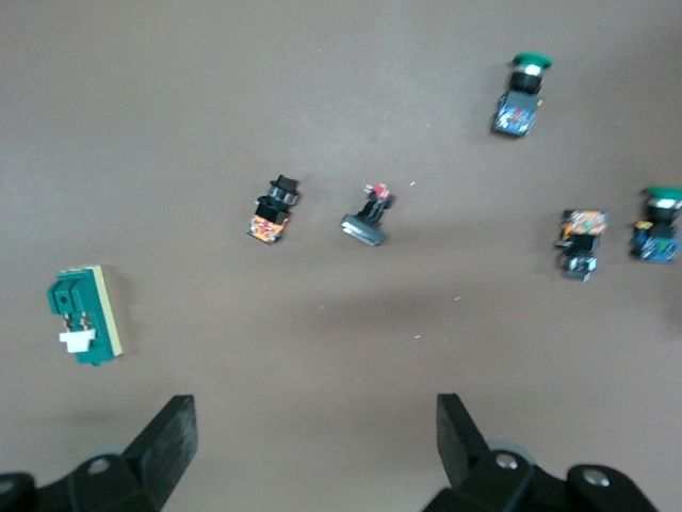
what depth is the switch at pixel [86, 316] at 49.5 cm
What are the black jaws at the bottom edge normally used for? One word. Gripping
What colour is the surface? The surface is greyish-brown.
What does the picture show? Several small electrical components, including two with green caps and a teal block-like one, lie scattered on a plain surface in front of a black gripper.
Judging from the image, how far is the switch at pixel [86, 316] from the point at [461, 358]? 45.7 cm
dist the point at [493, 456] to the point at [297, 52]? 45.1 cm
